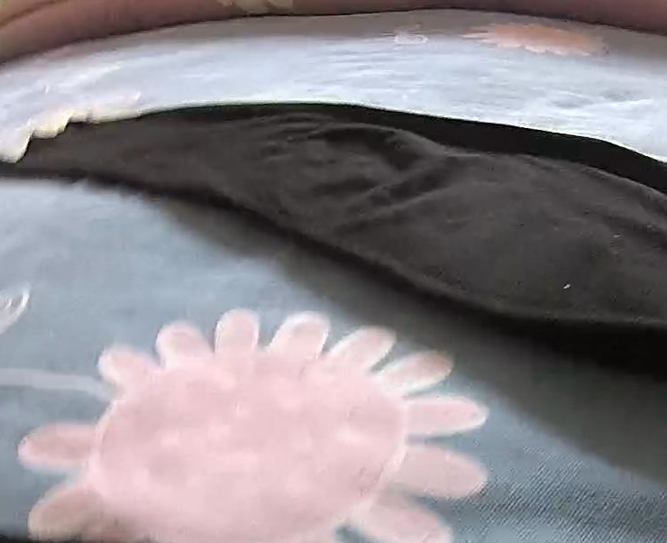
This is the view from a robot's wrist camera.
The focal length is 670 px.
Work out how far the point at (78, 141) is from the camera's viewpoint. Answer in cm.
Around 49.1 cm.

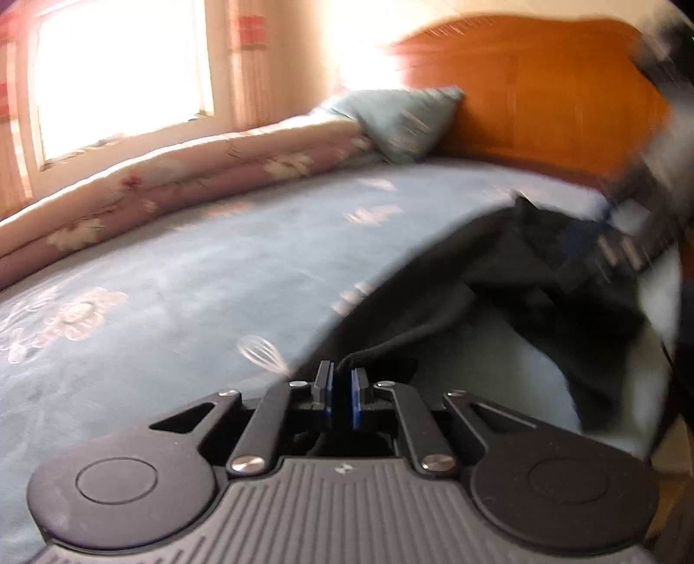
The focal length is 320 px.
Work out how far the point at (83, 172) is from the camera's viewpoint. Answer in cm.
Around 163.2 cm.

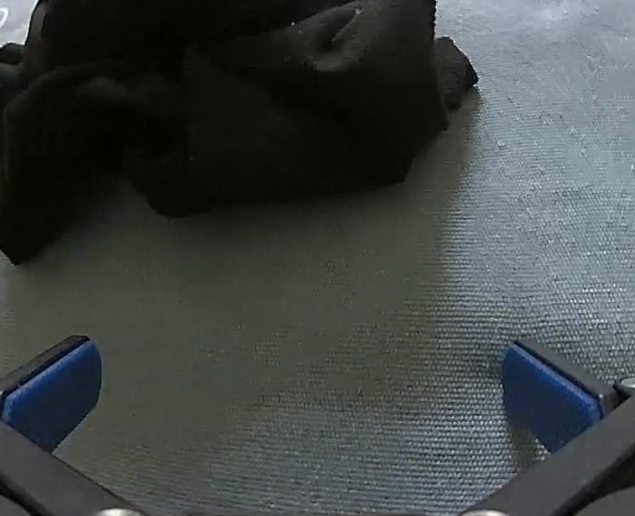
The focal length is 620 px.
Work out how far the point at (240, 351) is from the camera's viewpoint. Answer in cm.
Around 18.1 cm.

